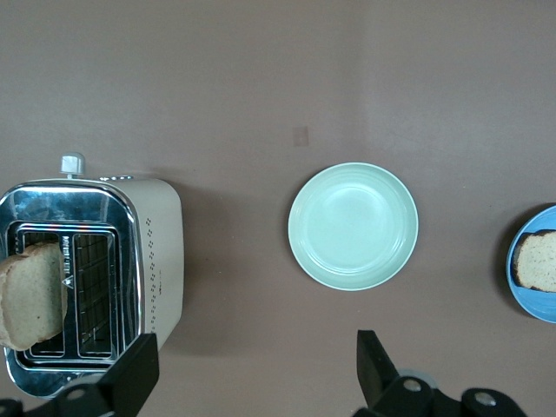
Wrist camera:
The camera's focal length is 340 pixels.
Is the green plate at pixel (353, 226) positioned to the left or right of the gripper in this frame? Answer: right
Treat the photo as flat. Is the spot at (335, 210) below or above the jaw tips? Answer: above
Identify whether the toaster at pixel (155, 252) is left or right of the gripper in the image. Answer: left
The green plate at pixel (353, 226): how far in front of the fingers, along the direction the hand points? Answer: 367 mm
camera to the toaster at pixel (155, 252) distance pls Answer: 402 mm
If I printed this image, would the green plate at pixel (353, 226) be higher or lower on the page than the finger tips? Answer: higher
